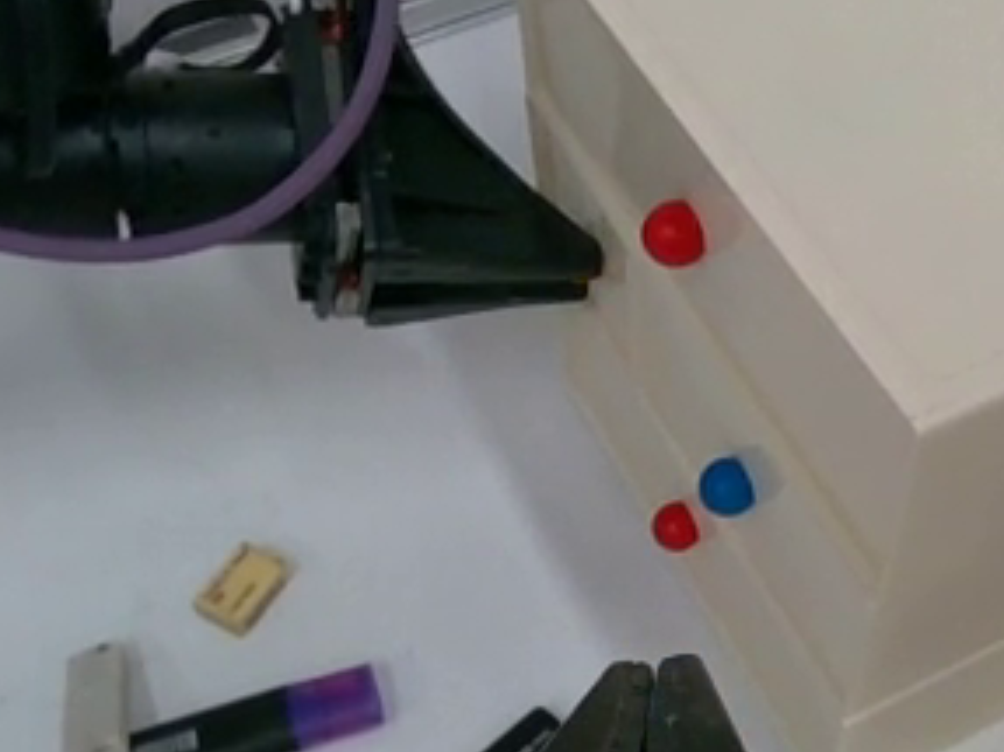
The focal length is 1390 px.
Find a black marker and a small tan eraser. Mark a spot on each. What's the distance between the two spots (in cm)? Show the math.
Black marker: at (316, 711), depth ≈ 51.1 cm
Small tan eraser: at (253, 578), depth ≈ 54.5 cm
Offset across the image ≈ 5.9 cm
Depth offset = 54.5 - 51.1 = 3.4 cm
Distance = √(offset across the image² + depth offset²) = √(5.9² + 3.4²) = 6.8 cm
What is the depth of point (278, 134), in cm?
43.1
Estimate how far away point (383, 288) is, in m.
0.475
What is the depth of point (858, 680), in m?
0.416
